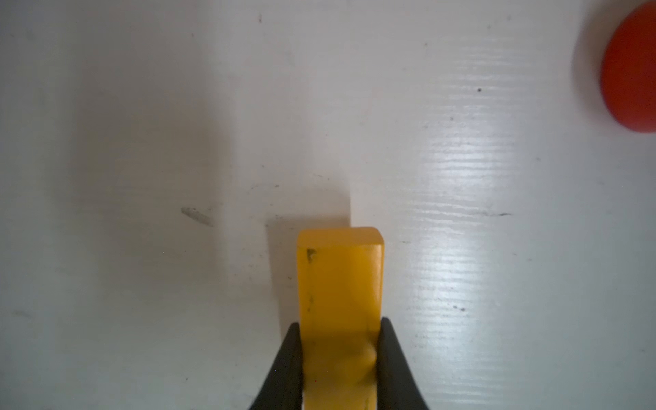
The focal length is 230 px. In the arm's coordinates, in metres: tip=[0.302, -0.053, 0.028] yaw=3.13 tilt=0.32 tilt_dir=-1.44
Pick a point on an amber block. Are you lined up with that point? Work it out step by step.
Amber block: pixel (340, 281)
Where the gripper would land: (333, 332)
Error right in the image ≈ 0.003 m
Error up in the image ≈ 0.028 m
Image right, in the arm's axes = (cos(yaw), sin(yaw)) = (cos(3.13), sin(3.13)) = (-1.000, 0.012)
Image up, in the arm's axes = (-sin(yaw), cos(yaw)) = (-0.012, -1.000)
Move = error right × image right + error up × image up = 0.003 × (-1.000, 0.012) + 0.028 × (-0.012, -1.000) = (-0.003, -0.028) m
Target = tip + move = (0.302, -0.053) + (-0.003, -0.028) = (0.299, -0.081) m
Length of the move = √((-0.003)² + (-0.028)²) = 0.028 m
Lined up (within 0.02 m)? 0.028 ≥ 0.02, so no
